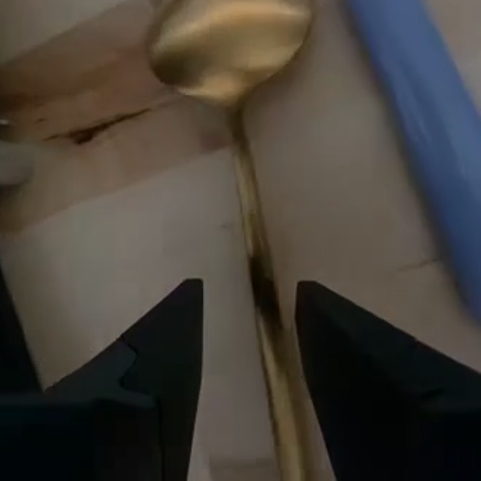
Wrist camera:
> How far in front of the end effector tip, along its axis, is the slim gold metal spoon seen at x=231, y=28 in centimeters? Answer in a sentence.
The forward distance from the fingertips along the tool axis to the slim gold metal spoon seen at x=231, y=28 is 2.2 centimetres.
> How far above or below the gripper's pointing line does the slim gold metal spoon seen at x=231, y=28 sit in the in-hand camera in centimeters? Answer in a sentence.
In the end effector frame, the vertical misalignment between the approach axis and the slim gold metal spoon seen at x=231, y=28 is 6.0 centimetres up.
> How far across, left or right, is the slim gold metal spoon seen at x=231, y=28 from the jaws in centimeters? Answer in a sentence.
To line the gripper up with the slim gold metal spoon seen at x=231, y=28, it needs to move 0.6 centimetres left.
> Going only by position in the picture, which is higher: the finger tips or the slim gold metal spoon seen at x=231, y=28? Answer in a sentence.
The slim gold metal spoon seen at x=231, y=28 is higher in the picture.
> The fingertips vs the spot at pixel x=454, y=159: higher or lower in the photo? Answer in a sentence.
In the photo, the fingertips appear lower than the spot at pixel x=454, y=159.
